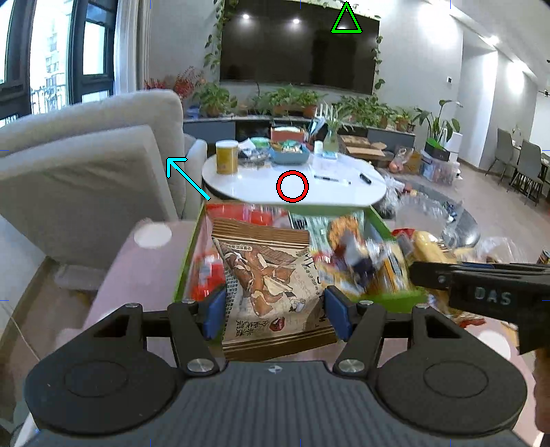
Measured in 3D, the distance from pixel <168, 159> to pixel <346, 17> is 2.56 metres.
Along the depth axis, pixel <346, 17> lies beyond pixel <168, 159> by 1.31 metres.
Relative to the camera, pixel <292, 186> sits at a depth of 0.89 metres.
